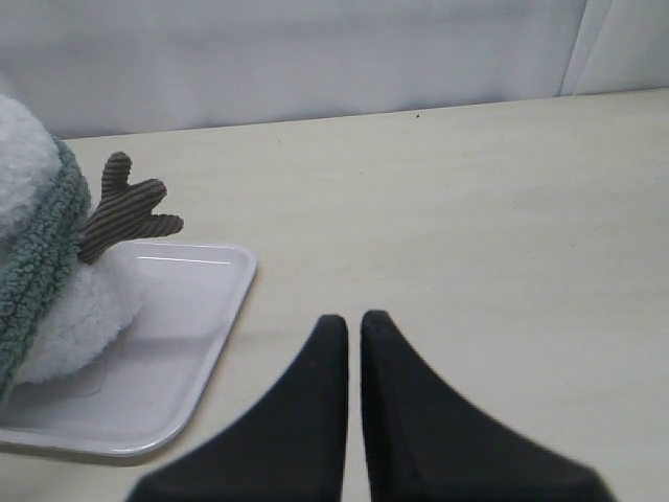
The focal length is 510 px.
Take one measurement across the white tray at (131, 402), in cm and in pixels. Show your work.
Real size: about 20.0 cm
Opposite edges: (64, 450), (234, 247)
Apparent size = sqrt((234 - 64)^2 + (450 - 247)^2) = 265 px
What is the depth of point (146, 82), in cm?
65.6
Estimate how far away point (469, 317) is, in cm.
37.5
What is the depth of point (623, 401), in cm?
31.3
